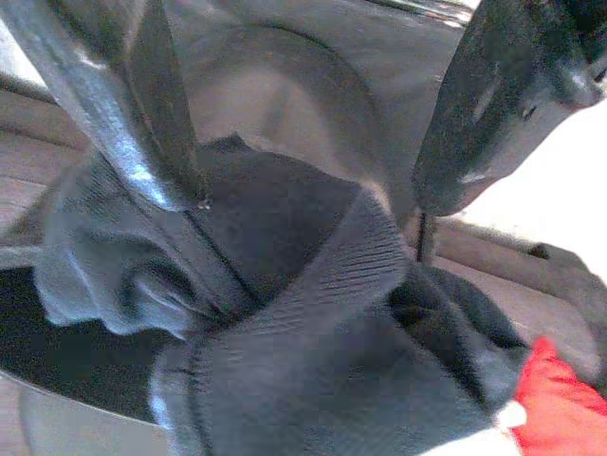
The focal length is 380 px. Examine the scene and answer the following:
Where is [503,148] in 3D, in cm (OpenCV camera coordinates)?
(3.6, -1.5, 6.9)

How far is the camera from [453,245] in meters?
0.884

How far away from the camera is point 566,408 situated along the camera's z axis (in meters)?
0.671

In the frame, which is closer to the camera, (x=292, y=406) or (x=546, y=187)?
(x=292, y=406)

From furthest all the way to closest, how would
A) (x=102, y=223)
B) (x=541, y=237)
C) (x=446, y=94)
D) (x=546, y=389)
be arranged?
1. (x=541, y=237)
2. (x=546, y=389)
3. (x=102, y=223)
4. (x=446, y=94)

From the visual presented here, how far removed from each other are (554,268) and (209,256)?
107.9 centimetres

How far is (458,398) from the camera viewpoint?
9.0 cm

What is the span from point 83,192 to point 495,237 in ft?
3.419

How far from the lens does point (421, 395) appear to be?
92 millimetres

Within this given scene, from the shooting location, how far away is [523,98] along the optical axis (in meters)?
0.060

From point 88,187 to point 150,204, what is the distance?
22mm

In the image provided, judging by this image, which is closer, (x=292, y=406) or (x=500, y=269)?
(x=292, y=406)

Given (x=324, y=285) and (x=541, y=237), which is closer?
(x=324, y=285)

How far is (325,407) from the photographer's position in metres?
0.095

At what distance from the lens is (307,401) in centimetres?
9.5

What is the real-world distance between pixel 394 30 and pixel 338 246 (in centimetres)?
30.6

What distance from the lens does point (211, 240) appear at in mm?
102

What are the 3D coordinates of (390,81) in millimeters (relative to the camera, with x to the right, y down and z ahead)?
(85, -148, 372)

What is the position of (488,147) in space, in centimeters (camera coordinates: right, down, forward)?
(3.4, -1.5, 7.0)

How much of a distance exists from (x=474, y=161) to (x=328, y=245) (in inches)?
1.65

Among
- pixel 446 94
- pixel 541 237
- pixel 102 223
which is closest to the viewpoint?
pixel 446 94

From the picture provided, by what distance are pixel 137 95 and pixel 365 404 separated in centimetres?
8.5

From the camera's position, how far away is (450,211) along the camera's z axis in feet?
0.318
